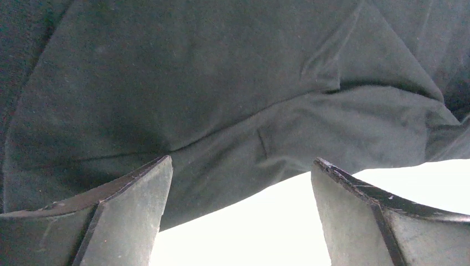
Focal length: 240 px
How far should I advance the hand so its fingertips are level with the black cloth @ (247,87), in cm? Roughly is fine. Digits only.
Answer:
5
